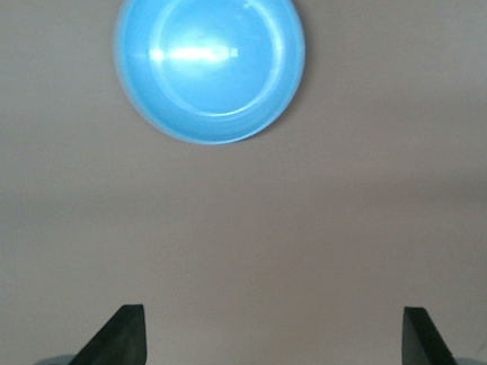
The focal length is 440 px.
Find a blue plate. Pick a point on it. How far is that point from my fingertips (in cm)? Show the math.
Where the fingertips would meet: at (273, 331), depth ≈ 16.4 cm
Blue plate: at (211, 42), depth ≈ 48.2 cm
Forward = object depth - fingertip depth = 48.2 - 16.4 = 31.8 cm
Right of the fingertips ≈ -8.9 cm
Down from the fingertips ≈ -19.9 cm
Distance = √(forward² + right² + down²) = √(31.8² + (-8.9)² + (-19.9)²) = 38.6 cm
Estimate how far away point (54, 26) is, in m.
0.489
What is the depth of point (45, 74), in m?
0.500
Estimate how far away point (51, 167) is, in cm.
52.3
